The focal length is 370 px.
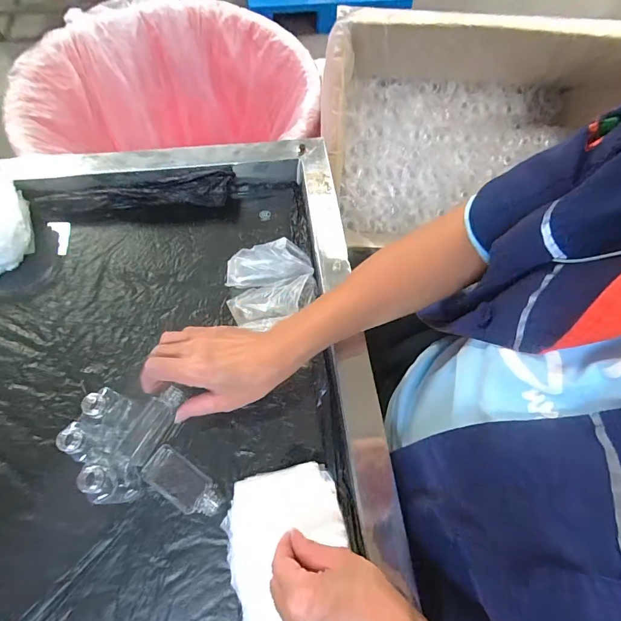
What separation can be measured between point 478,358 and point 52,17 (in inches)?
98.87

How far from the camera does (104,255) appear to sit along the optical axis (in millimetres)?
477

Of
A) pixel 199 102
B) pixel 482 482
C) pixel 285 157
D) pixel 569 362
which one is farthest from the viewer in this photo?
pixel 199 102

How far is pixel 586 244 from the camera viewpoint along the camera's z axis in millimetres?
219

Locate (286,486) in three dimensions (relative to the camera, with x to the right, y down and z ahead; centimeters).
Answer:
(-2.3, 17.1, 36.5)

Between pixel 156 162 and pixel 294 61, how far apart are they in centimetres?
45.8

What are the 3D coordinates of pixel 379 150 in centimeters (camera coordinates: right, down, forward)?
(13.3, -30.8, 72.1)

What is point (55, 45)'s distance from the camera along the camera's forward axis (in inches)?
29.01

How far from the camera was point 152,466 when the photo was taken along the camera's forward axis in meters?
0.366

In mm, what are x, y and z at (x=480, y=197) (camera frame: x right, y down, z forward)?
(146, -97, 321)

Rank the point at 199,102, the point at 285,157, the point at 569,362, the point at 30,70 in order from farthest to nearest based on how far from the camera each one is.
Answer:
1. the point at 199,102
2. the point at 30,70
3. the point at 285,157
4. the point at 569,362

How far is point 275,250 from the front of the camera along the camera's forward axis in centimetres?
43.3

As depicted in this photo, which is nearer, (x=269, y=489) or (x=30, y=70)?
(x=269, y=489)

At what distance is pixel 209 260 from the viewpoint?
18.79 inches

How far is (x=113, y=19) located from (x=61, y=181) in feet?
1.795

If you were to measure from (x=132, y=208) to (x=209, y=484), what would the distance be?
35.9 centimetres

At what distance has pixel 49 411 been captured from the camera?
39.3 cm

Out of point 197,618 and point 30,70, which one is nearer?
point 197,618

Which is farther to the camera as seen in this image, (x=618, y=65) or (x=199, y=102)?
(x=199, y=102)

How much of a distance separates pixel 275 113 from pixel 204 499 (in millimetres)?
848

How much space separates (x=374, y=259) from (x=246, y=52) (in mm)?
727

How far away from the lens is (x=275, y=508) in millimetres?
353

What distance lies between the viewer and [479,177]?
0.731m
